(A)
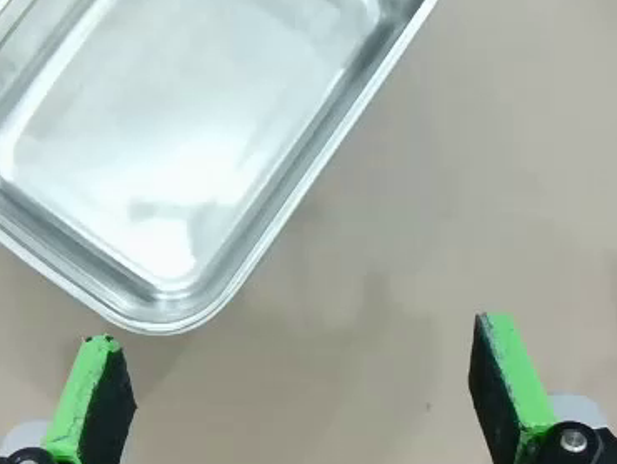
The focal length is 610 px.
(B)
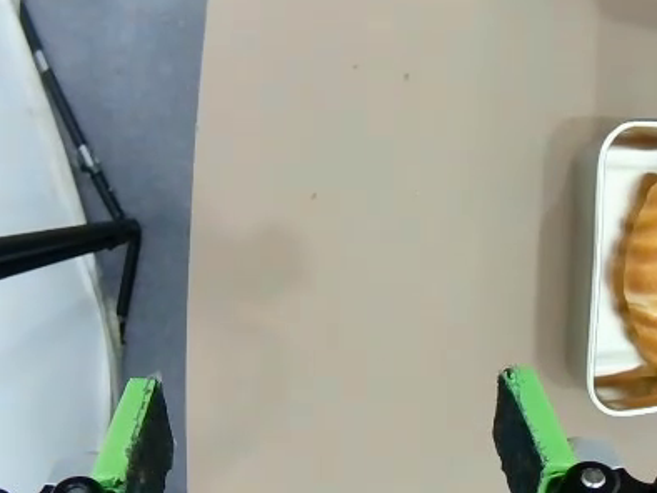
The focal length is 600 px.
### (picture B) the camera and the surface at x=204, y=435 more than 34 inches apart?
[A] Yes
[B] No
B

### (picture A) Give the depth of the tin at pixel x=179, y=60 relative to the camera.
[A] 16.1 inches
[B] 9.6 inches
B

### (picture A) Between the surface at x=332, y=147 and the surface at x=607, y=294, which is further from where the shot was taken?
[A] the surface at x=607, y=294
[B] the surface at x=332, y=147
A

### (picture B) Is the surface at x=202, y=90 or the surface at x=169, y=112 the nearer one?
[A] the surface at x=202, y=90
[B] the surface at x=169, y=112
A

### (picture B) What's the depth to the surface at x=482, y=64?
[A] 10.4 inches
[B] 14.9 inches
B

